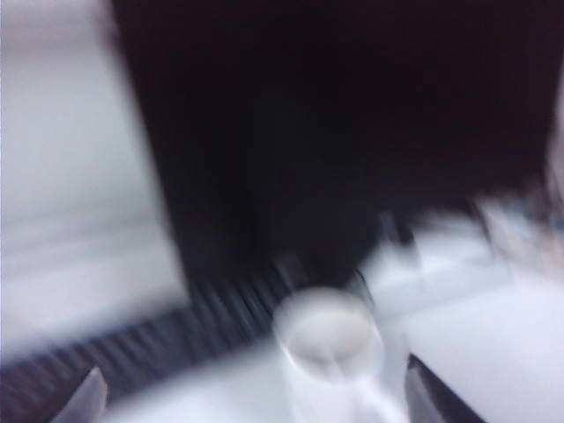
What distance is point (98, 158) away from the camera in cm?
58.0

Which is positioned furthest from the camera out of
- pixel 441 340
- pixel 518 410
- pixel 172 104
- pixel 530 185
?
pixel 530 185

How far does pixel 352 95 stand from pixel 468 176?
21.9 cm

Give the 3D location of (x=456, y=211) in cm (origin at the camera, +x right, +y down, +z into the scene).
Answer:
(23.4, -0.1, 56.0)

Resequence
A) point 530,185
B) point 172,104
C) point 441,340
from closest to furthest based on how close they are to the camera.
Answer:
point 172,104, point 441,340, point 530,185

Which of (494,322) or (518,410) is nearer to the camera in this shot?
(518,410)

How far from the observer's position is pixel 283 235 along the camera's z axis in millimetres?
473

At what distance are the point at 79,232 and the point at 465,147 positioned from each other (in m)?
0.558

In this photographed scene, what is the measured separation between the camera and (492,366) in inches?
18.02

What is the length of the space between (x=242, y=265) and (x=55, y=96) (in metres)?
0.337

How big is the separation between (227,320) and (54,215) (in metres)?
0.305

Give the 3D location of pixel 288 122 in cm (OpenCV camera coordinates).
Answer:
(-0.1, -9.3, 41.5)

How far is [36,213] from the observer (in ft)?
1.892

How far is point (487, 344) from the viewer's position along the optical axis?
0.486 metres

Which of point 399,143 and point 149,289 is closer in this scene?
point 399,143

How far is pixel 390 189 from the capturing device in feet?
1.642

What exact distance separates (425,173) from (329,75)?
18.8 centimetres

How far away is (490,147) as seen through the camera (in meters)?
0.530

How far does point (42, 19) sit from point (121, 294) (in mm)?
392

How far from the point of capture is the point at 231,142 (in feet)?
1.320

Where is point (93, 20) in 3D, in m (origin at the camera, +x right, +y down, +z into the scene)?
(-0.246, -0.241, 0.504)

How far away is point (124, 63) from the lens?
1.119ft

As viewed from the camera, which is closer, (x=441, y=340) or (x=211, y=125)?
(x=211, y=125)
